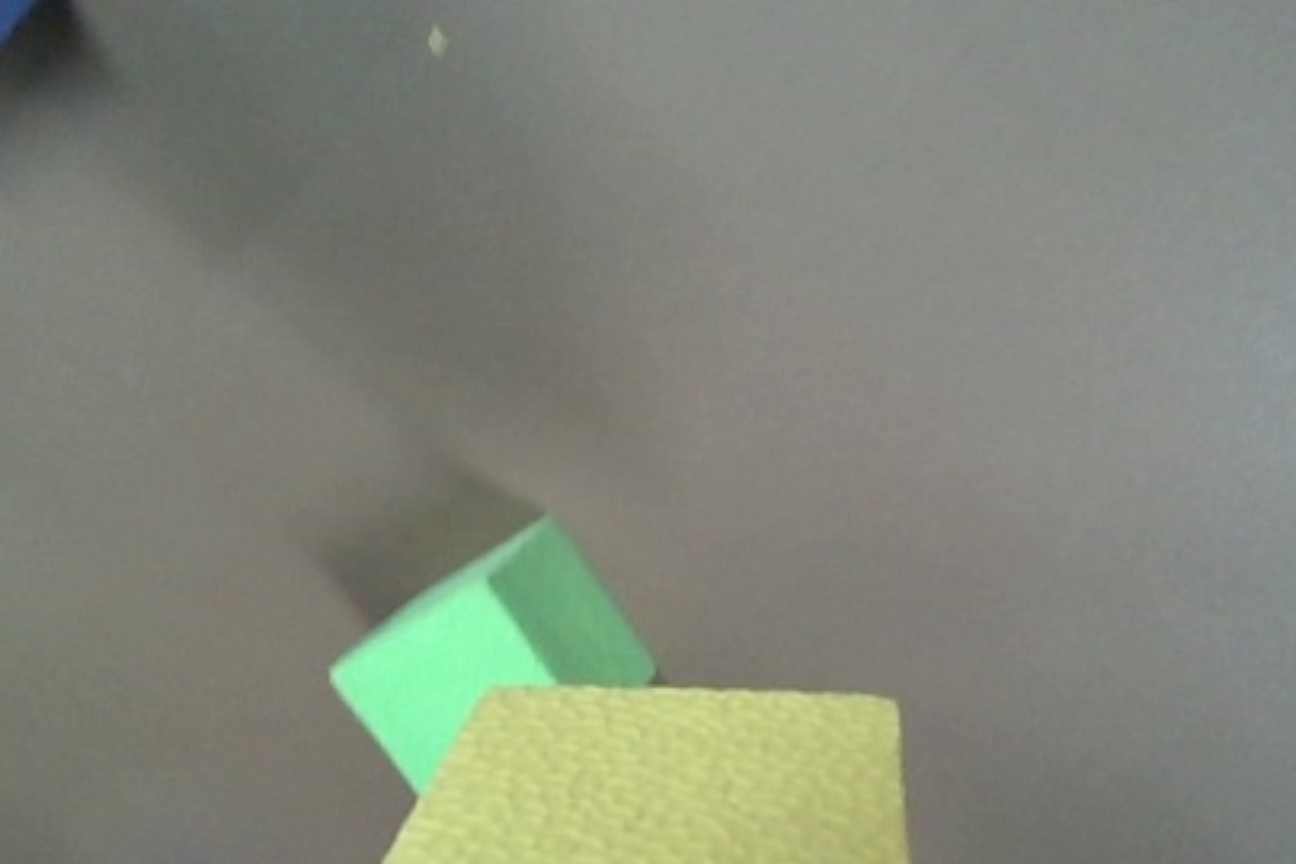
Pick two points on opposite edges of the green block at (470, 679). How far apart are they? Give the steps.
True span ≈ 8.1 cm
Endpoints: (378, 738), (605, 594)
Apparent span = sqrt((605 - 378)^2 + (738 - 594)^2) = 269 px
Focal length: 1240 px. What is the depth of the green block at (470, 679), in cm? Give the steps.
Depth = focal length * true span / apparent span = 1240 * 8.1 / 269 = 37.3 cm
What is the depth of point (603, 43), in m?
0.338
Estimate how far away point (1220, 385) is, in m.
0.340
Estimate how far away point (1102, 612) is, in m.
0.369
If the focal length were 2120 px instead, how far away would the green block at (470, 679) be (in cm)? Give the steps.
Depth = focal length * true span / apparent span = 2120 * 8.1 / 269 = 63.8 cm
